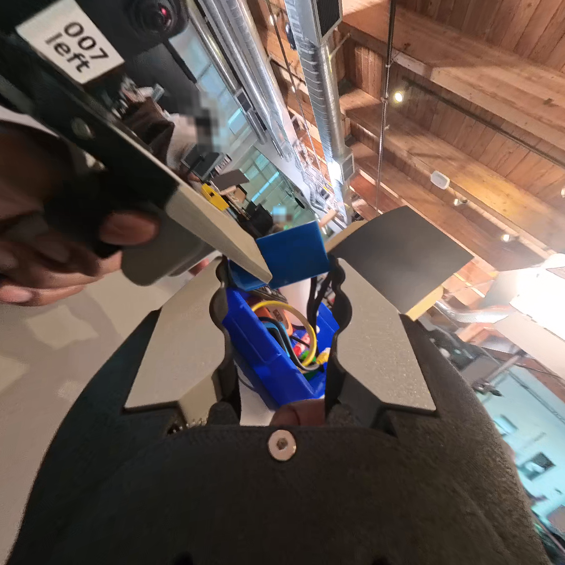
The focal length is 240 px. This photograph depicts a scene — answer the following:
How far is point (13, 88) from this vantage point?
3.83 inches

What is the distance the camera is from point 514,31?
6.249 ft

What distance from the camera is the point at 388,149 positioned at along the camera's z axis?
4.298 meters

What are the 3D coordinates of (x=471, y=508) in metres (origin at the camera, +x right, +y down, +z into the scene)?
(0.034, 0.041, 0.043)

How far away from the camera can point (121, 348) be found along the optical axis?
7.5cm

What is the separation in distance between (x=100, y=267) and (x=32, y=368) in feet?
0.211

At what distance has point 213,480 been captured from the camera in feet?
0.147

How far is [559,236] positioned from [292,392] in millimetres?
3986

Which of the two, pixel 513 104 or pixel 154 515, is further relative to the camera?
pixel 513 104

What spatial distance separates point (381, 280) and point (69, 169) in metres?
0.700

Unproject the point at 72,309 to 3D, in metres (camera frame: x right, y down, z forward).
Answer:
(-0.155, 0.020, 0.176)

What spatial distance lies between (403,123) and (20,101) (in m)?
4.474

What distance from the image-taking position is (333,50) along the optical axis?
8.855 ft

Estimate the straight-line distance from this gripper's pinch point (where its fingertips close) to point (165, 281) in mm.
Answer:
209

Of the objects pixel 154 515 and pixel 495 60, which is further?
pixel 495 60

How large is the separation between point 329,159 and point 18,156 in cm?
508.3

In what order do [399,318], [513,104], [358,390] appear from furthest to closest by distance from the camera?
[513,104], [399,318], [358,390]

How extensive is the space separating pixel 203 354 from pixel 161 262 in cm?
7.1

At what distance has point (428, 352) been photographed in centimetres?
7.8

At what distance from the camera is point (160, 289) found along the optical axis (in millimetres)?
278

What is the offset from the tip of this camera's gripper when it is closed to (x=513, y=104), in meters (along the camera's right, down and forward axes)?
(1.896, -1.442, 1.790)

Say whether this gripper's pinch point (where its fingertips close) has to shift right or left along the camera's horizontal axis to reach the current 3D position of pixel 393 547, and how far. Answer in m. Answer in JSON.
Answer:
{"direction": "right", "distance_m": 0.020}

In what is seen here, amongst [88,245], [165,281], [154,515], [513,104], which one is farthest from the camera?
[513,104]

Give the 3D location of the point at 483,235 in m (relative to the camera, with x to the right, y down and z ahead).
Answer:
(3.304, -0.772, 3.900)

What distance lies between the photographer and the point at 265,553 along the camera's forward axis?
0.038m

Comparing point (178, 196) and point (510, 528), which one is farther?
point (178, 196)

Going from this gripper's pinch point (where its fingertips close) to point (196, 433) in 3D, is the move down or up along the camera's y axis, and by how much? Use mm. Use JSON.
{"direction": "down", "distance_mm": 49}
